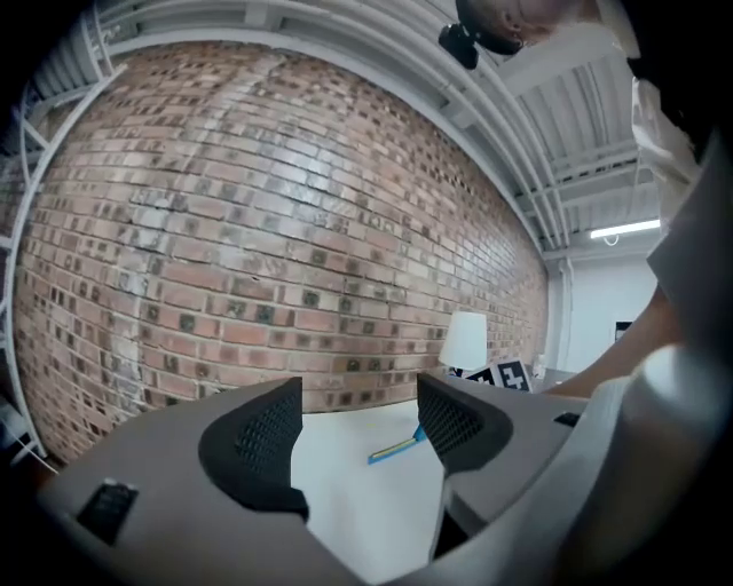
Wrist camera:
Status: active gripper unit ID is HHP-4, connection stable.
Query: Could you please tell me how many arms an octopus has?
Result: An octopus has eight arms.
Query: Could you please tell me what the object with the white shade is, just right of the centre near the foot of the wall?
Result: A lamp
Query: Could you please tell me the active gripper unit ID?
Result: The active gripper unit ID is HHP-4.
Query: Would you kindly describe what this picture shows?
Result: A wide-angle view past two gripper fingers shows a white surface with a thin blue and yellow object, a lamp, black-and-white markers, a brick wall and part of a person at the right.
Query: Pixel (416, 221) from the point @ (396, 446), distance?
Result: 786 millimetres
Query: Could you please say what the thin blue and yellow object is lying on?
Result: On a white surface
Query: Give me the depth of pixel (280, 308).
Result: 433 millimetres
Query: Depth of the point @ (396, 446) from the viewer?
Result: 359 millimetres
